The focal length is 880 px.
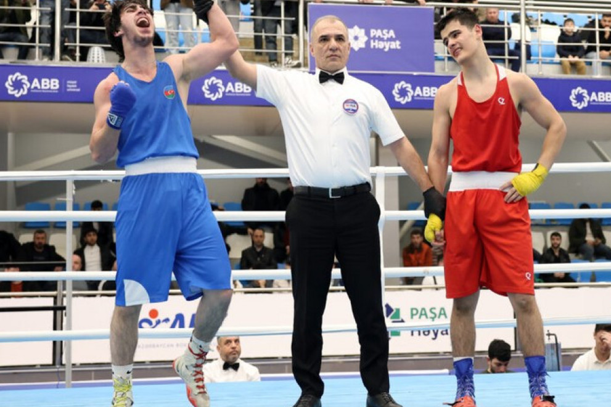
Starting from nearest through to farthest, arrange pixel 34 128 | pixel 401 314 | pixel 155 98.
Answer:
pixel 155 98 < pixel 401 314 < pixel 34 128

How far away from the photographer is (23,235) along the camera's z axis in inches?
501

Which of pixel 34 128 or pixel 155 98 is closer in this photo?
pixel 155 98

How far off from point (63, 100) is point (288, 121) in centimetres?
742

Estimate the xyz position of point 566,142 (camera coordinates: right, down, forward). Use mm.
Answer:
(4789, -1115, 15955)

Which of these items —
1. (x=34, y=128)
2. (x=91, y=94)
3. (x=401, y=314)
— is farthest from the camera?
(x=34, y=128)

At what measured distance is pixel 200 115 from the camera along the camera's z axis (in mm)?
11914

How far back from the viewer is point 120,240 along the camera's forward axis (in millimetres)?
3181

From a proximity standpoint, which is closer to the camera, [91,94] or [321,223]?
[321,223]

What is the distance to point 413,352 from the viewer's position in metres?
8.58

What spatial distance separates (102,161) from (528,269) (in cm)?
166

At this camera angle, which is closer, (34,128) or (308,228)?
(308,228)

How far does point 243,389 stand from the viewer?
399 centimetres

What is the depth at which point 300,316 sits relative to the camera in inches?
133

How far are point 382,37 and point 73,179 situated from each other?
6506mm

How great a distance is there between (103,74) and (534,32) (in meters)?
6.55

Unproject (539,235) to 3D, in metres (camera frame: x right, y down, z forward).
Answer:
(3.64, 0.49, 13.53)

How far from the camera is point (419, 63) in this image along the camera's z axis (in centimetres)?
1062

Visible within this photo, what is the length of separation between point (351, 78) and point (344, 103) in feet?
0.64

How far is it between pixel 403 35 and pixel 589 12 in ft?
8.69

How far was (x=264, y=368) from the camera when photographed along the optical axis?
27.0 ft

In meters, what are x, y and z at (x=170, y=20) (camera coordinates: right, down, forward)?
(-1.64, -2.23, 10.66)

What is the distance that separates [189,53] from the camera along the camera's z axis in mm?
3351
